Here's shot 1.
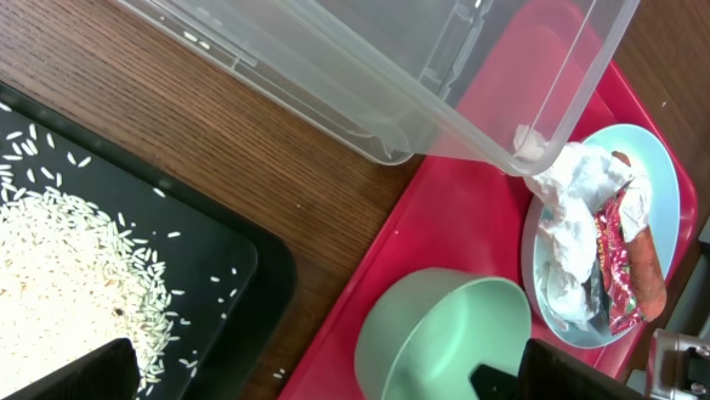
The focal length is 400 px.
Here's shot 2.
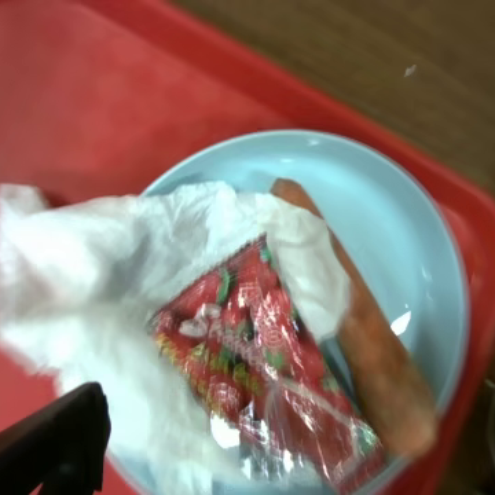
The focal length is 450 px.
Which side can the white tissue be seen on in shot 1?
Right
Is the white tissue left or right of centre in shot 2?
Left
